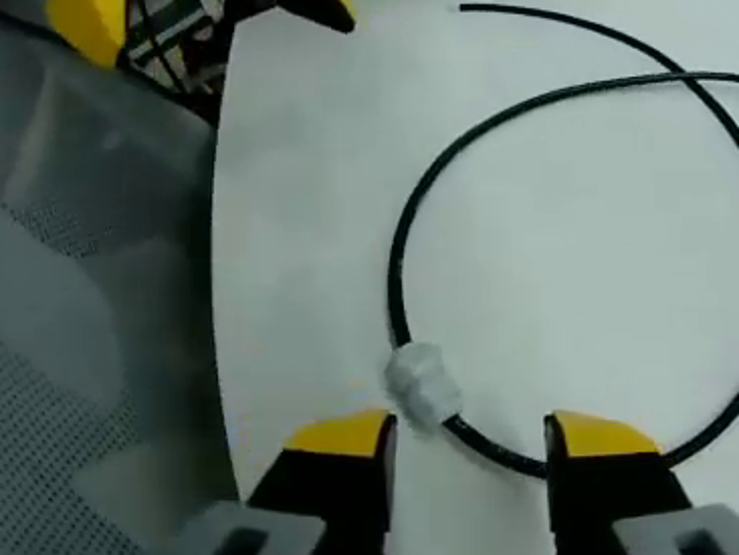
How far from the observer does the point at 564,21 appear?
0.287m

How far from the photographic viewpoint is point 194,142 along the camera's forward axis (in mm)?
296

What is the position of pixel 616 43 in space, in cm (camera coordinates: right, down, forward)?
(18.9, -18.7, 25.9)

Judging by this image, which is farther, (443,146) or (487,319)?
(443,146)

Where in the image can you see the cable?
(497, 449)

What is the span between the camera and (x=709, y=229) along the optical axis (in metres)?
0.162

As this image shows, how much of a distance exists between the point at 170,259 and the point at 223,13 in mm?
1817

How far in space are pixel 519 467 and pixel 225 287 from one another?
0.168m

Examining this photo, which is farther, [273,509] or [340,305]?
[340,305]

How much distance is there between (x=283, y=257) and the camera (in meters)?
0.223

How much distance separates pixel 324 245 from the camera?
220 mm

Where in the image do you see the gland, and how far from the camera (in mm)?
[418,384], 152 mm

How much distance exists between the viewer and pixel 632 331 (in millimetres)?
152

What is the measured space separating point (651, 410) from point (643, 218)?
0.098 meters

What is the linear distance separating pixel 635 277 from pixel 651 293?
0.036ft

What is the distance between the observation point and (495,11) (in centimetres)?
31.7

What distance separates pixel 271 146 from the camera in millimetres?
279

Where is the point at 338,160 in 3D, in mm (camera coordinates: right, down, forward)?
(-21, -70, 253)
